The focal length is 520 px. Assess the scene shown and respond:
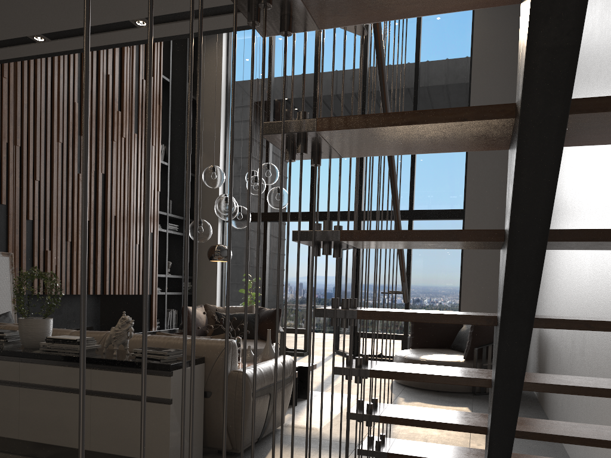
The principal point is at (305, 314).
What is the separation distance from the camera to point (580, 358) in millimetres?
3620

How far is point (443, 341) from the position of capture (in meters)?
7.19

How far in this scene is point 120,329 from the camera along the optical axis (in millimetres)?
3345

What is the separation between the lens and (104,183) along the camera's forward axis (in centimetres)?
700

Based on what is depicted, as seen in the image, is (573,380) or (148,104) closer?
(148,104)

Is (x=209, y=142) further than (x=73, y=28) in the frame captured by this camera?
Yes

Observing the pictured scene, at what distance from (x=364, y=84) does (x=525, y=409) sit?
599 centimetres

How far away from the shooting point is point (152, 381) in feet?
10.2

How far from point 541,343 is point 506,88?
4.25 metres

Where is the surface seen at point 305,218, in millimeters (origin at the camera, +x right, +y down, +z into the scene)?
(-5, -1666, 9115)

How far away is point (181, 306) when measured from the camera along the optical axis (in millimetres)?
9220

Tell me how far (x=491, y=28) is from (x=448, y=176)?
222 centimetres

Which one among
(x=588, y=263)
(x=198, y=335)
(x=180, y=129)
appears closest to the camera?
(x=588, y=263)

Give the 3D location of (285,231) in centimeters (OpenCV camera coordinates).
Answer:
(-36, -149, 935)

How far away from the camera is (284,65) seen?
3.65 feet

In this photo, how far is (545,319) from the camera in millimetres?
1472

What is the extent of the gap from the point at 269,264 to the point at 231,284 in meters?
0.84

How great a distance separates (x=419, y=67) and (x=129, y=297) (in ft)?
19.2

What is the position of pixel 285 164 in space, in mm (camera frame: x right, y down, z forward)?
(-356, -2659, 9309)

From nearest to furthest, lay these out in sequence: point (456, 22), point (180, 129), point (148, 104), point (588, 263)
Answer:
point (148, 104) → point (588, 263) → point (456, 22) → point (180, 129)

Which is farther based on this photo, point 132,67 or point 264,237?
point 264,237

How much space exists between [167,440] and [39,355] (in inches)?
41.5

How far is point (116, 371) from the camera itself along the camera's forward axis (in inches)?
126
